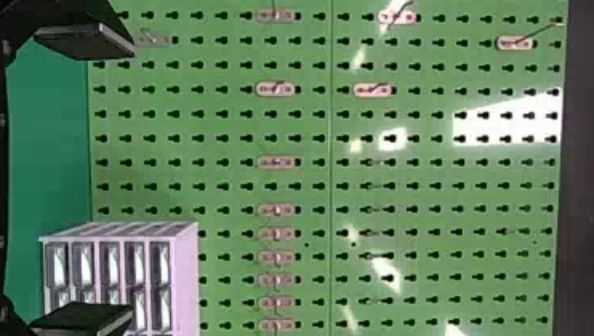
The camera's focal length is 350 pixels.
**Question:** how far away is the pegboard @ (x=439, y=184) from the camera in this shot
**Answer:** 74.3 centimeters

**Question:** Please verify whether the lens is less than 140 centimeters from the spot at (x=487, y=189).
**Answer:** yes

**Question:** Estimate the distance from the camera to the spot at (x=473, y=39).
**Answer:** 72.5 centimeters

**Question:** Give me the range from the camera to the spot at (x=461, y=223).
**Answer:** 73.6 centimeters

**Question:** What's the distance to the spot at (x=543, y=199) from the camera position?
**Answer:** 73.9 centimeters

**Question:** what depth is the spot at (x=346, y=165) at
**Answer:** 75.1 centimeters

**Question:** For this image, determine the depth of the spot at (x=444, y=189).
**Answer:** 73.3 centimeters

**Question:** I want to know how far the spot at (x=332, y=308) is from the camera.
**Answer:** 73.3 centimeters

